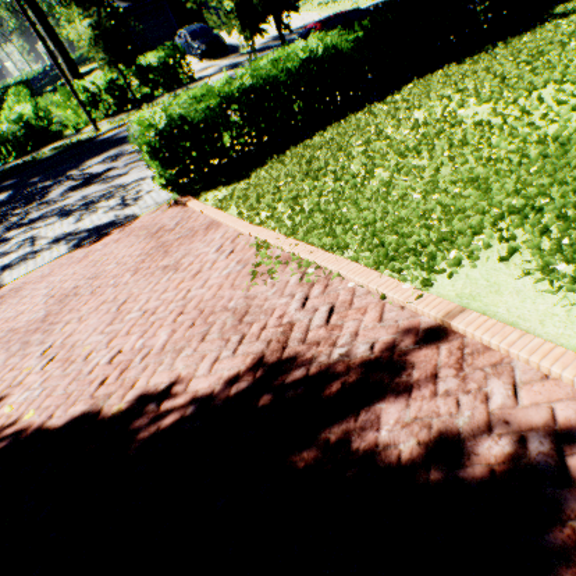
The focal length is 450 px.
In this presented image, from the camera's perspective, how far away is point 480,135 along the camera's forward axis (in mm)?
5843

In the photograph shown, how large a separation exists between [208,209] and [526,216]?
19.8 ft

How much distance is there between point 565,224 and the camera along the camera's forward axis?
127 inches

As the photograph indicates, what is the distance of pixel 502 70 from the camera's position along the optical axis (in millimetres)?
8108

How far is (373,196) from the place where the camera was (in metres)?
5.63

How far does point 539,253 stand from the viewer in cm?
329

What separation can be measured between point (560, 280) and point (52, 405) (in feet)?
15.5

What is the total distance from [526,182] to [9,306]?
855cm

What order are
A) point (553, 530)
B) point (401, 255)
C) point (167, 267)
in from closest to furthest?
1. point (553, 530)
2. point (401, 255)
3. point (167, 267)

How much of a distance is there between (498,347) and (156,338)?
3.51 metres

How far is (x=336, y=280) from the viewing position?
14.3 ft

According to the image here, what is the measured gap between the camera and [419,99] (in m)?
9.04

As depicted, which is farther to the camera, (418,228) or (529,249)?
(418,228)

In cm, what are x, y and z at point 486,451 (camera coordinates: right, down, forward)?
(106, 87, 225)

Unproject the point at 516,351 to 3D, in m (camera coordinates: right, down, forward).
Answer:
(1.42, 0.39, 2.62)

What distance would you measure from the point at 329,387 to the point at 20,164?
22060 millimetres

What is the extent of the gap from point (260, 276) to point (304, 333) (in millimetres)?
1470

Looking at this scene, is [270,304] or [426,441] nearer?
[426,441]

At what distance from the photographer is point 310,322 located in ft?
12.9

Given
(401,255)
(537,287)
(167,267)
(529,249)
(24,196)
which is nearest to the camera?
(537,287)

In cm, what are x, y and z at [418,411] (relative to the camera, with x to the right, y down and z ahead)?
(81, 76, 266)

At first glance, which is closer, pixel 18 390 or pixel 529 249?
pixel 529 249

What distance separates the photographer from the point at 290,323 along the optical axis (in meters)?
4.06
